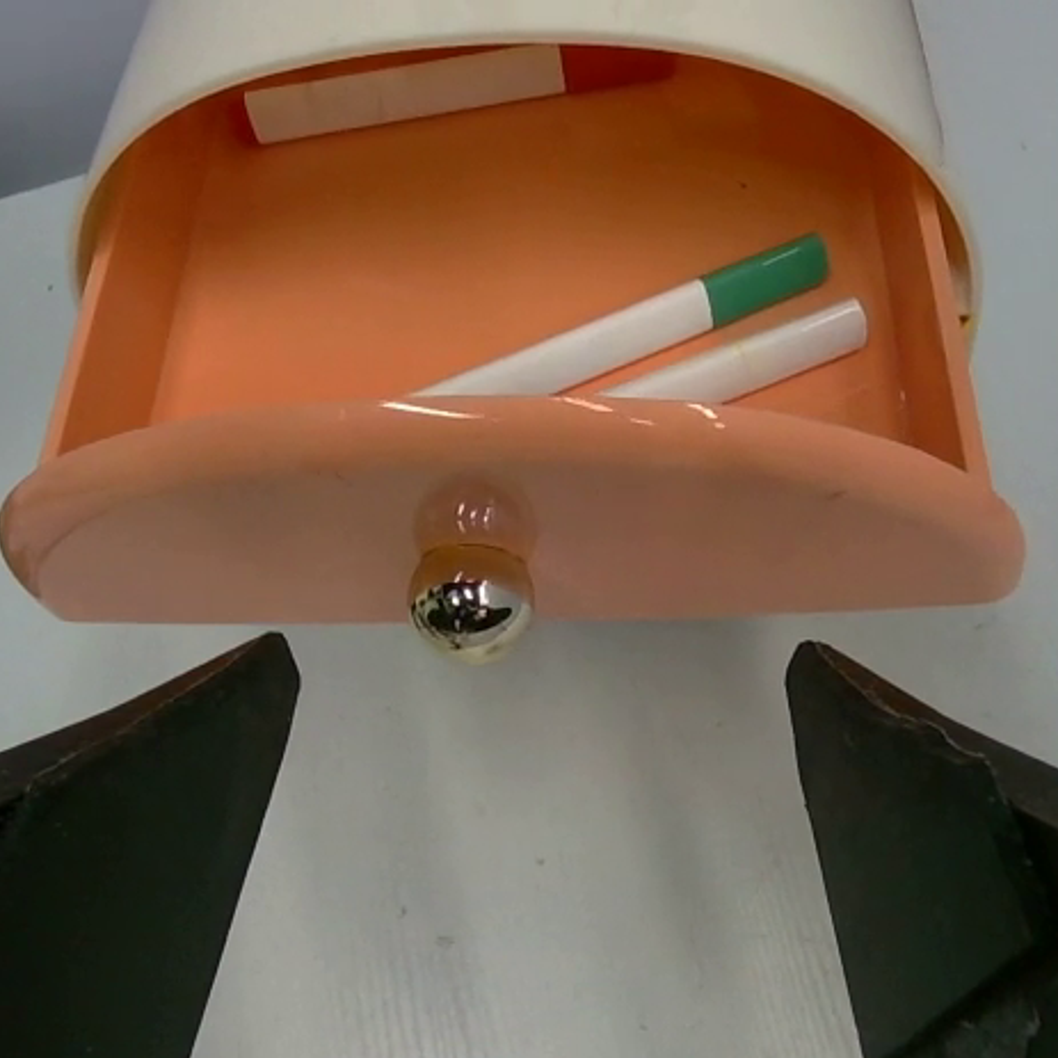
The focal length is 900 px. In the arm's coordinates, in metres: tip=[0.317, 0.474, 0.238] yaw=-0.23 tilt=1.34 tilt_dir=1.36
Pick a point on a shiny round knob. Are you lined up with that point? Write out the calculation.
Shiny round knob: pixel (471, 599)
Going straight down, the gripper lands at: (608, 846)
Error right in the image: about -0.012 m
Error up in the image: about 0.012 m
Image right, in the arm's axes = (cos(yaw), sin(yaw)) = (cos(-0.23), sin(-0.23)) = (0.974, -0.228)
Image up, in the arm's axes = (-sin(yaw), cos(yaw)) = (0.228, 0.974)
Move = error right * image right + error up * image up = -0.012 * (0.974, -0.228) + 0.012 * (0.228, 0.974) = (-0.009, 0.014) m
New position = tip + move = (0.317, 0.474) + (-0.009, 0.014) = (0.308, 0.488) m
Distance to move = sqrt((-0.009)^2 + 0.014^2) = 0.017 m
Lined up (within 0.02 m)? 0.017 < 0.02, so yes
